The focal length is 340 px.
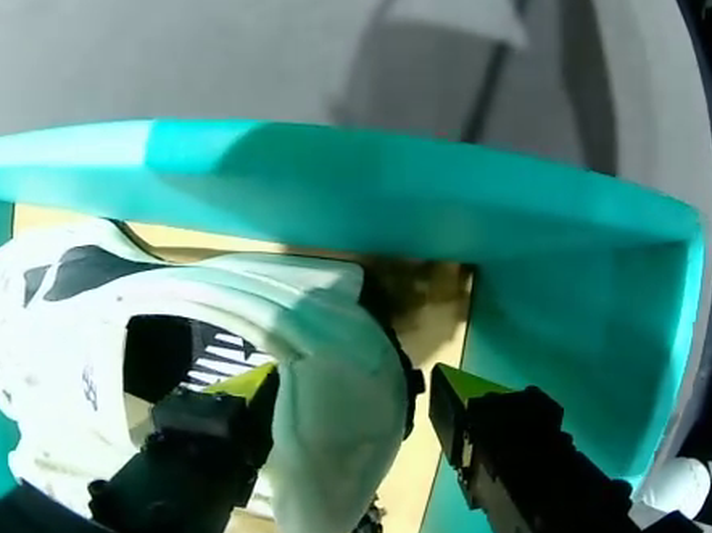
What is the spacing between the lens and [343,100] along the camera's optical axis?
0.590ft

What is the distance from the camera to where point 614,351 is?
0.218 ft

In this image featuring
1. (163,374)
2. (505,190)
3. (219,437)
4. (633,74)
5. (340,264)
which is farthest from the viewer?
(633,74)

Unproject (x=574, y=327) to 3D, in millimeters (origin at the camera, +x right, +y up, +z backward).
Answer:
(65, -20, -86)

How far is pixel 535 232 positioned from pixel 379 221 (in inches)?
1.38

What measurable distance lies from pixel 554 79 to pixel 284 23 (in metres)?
0.19

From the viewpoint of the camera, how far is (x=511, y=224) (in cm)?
5.9

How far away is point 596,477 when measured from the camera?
0.159ft

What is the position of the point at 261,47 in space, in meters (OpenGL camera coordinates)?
(-0.061, 0.136, -0.176)

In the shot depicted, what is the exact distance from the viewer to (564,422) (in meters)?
0.08

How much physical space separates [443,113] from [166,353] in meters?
0.19

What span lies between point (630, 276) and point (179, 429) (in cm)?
11.6

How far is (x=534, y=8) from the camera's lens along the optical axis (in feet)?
0.56

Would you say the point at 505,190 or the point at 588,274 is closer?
the point at 505,190

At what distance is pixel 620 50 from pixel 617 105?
61 millimetres

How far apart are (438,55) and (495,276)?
13.8 cm

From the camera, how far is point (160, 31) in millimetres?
173

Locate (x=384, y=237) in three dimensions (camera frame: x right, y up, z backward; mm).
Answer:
(9, 9, -110)

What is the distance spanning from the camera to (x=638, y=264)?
0.06m

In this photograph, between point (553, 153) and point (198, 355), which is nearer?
point (198, 355)

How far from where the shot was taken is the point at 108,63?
0.17 meters

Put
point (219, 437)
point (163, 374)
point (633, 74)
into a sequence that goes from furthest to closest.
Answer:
point (633, 74)
point (163, 374)
point (219, 437)

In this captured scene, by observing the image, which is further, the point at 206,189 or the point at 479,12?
the point at 479,12
